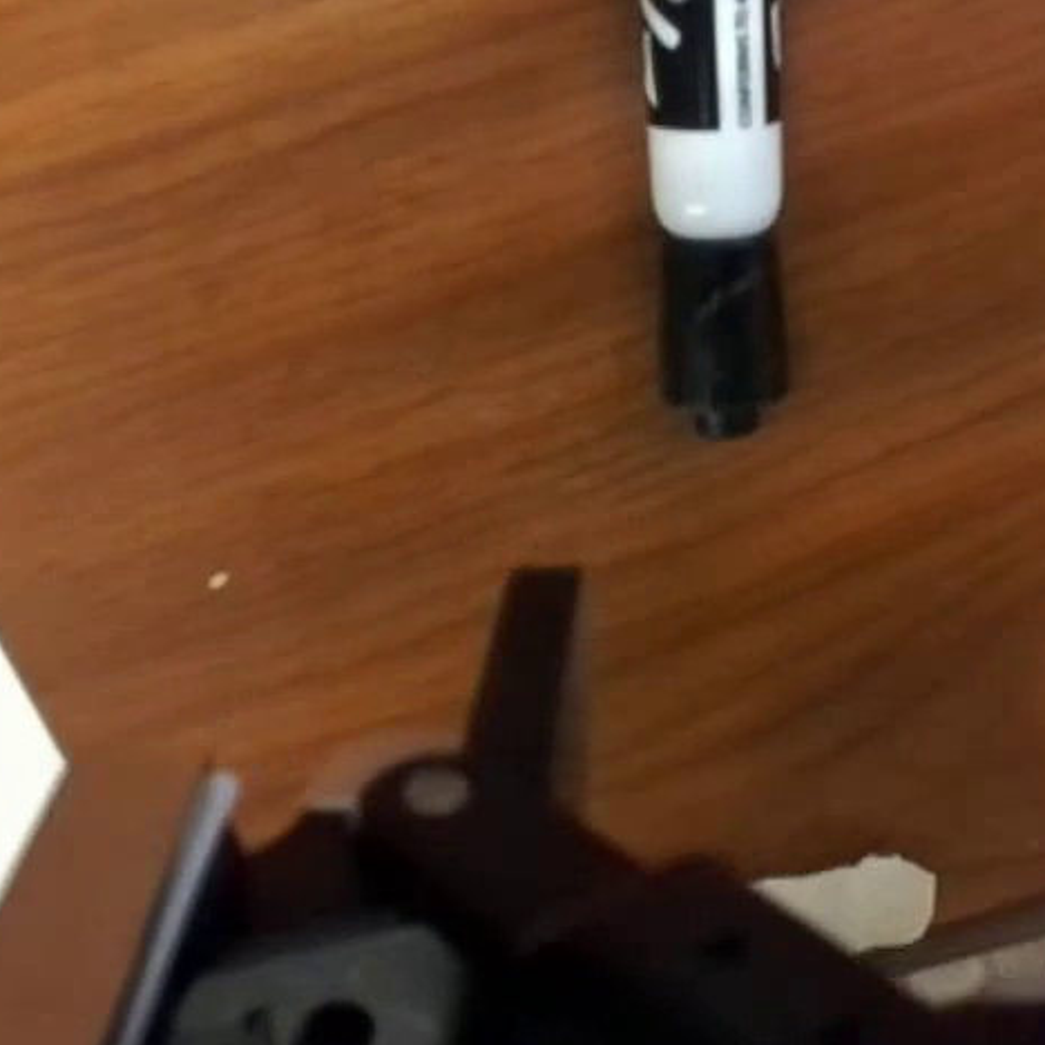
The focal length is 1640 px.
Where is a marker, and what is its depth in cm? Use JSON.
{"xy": [713, 25], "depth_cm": 19.7}
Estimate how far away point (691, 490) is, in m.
0.231
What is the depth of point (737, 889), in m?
0.097
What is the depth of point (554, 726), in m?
0.126
